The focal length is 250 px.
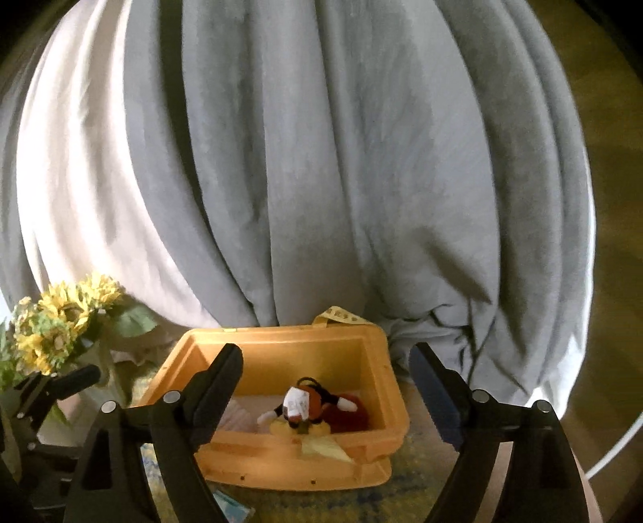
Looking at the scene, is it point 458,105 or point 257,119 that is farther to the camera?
point 257,119

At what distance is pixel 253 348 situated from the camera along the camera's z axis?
33.8cm

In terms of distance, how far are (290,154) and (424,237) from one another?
0.182 m

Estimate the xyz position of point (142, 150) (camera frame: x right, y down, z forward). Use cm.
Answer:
(-26.5, -18.3, 25.1)

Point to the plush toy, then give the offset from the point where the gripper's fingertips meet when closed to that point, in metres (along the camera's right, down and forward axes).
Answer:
(306, 406), offset (-0.021, 0.097, 0.101)

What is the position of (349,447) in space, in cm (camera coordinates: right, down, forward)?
(2.0, 13.9, 16.8)

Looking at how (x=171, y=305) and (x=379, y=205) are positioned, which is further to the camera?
(x=171, y=305)

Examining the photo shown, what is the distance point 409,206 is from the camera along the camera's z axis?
26.5 cm

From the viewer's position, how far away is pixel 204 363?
0.341 metres

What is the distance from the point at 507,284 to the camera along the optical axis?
24.4 cm

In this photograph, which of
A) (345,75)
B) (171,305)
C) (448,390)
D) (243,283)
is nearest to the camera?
(448,390)

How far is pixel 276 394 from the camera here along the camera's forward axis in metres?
0.375

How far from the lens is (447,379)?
0.077 meters

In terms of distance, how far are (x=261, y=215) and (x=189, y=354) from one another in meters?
0.225

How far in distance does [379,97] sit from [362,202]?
0.496ft

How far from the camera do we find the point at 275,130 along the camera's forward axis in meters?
0.244

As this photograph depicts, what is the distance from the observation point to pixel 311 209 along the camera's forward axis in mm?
282

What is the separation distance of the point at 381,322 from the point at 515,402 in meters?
0.278
